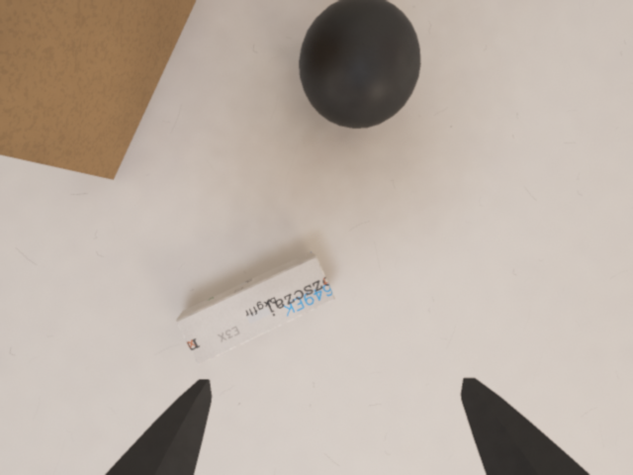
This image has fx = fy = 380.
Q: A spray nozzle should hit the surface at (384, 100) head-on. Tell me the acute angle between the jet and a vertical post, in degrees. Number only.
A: 50
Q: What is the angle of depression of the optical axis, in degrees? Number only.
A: 80
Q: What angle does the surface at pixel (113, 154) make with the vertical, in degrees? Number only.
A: 0
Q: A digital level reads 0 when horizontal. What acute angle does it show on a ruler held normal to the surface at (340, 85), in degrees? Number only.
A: 42
